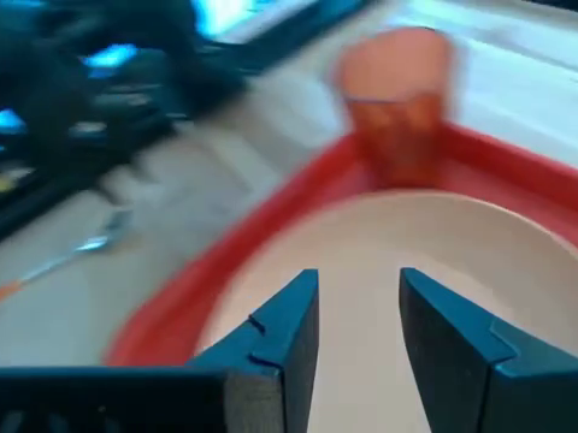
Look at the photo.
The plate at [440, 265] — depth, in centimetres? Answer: About 26.5 centimetres.
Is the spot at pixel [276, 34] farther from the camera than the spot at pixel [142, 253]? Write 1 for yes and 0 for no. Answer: 1
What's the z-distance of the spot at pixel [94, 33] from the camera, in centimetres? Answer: About 43.3 centimetres.
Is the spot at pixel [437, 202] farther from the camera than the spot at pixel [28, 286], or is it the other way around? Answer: The spot at pixel [28, 286].
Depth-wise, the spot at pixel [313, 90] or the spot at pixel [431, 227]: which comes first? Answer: The spot at pixel [431, 227].
